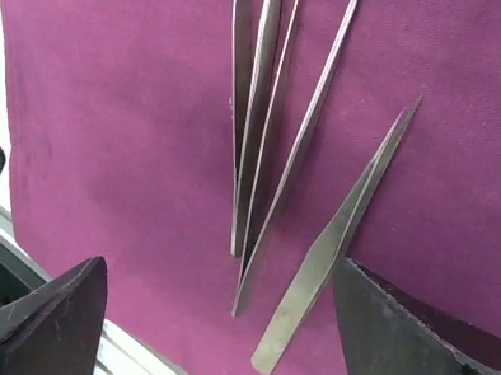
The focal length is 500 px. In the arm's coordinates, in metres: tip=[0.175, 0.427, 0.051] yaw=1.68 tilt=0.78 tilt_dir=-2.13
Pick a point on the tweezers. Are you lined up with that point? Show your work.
Tweezers: at (331, 244)
Spot straight below the gripper: (286, 227)
Offset right in the image ≈ 0.017 m
Offset up in the image ≈ -0.002 m
Image right, in the arm's axes = (cos(yaw), sin(yaw)) = (cos(1.68), sin(1.68)) = (-0.109, 0.994)
Image up, in the arm's axes = (-sin(yaw), cos(yaw)) = (-0.994, -0.109)
Move = offset right · image right + offset up · image up = 0.017 · (-0.109, 0.994) + (-0.002) · (-0.994, -0.109) = (0.000, 0.017) m
New position = tip + move = (0.175, 0.427) + (0.000, 0.017) = (0.175, 0.444) m
Length of the move = √(0.000² + 0.017²) = 0.017 m
Lined up (within 0.02 m)? 0.017 < 0.02, so yes
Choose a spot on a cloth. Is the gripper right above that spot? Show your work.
Cloth: at (488, 13)
Spot straight below the gripper: (286, 227)
Offset right in the image ≈ 0.052 m
Offset up in the image ≈ 0.072 m
Image right, in the arm's axes = (cos(yaw), sin(yaw)) = (cos(1.68), sin(1.68)) = (-0.109, 0.994)
Image up, in the arm's axes = (-sin(yaw), cos(yaw)) = (-0.994, -0.109)
Move = offset right · image right + offset up · image up = 0.052 · (-0.109, 0.994) + 0.072 · (-0.994, -0.109) = (-0.077, 0.044) m
New position = tip + move = (0.175, 0.427) + (-0.077, 0.044) = (0.098, 0.471) m
Length of the move = √((-0.077)² + 0.044²) = 0.089 m
Lined up (within 0.02 m)? 0.089 ≥ 0.02, so no
